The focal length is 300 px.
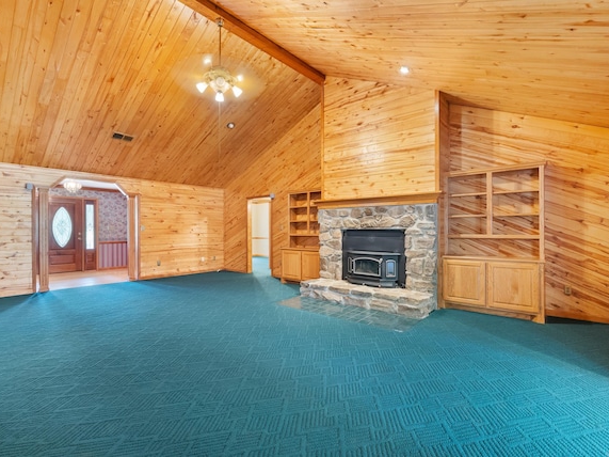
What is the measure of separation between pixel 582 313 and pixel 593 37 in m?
3.46

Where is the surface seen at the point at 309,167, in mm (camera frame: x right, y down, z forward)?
(109, -1445, 7152)

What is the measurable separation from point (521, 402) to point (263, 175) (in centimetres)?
675

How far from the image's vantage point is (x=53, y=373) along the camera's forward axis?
254 cm

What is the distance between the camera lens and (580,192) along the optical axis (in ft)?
13.6

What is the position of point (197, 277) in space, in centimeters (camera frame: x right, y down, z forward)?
(-274, 124, 764)

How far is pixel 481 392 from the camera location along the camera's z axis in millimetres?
2348

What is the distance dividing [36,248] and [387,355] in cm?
663

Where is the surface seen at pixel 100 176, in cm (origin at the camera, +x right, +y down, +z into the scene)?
(-447, -113, 644)

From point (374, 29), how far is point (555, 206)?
3.39 meters

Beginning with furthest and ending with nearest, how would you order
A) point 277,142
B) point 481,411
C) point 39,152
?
point 277,142, point 39,152, point 481,411

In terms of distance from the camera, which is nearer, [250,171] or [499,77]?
[499,77]

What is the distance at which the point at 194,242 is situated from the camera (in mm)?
8236

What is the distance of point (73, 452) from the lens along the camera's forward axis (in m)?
1.63

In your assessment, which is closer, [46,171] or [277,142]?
[46,171]

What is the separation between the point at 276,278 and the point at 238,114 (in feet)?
12.7

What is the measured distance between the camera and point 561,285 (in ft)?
14.1

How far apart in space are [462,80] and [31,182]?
24.6 feet

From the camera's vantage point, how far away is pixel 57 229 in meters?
8.26

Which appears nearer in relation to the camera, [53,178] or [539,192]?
[539,192]

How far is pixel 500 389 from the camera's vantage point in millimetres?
2404

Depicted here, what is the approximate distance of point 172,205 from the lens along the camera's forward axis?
7777mm

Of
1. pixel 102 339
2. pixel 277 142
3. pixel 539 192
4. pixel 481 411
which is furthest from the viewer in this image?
pixel 277 142
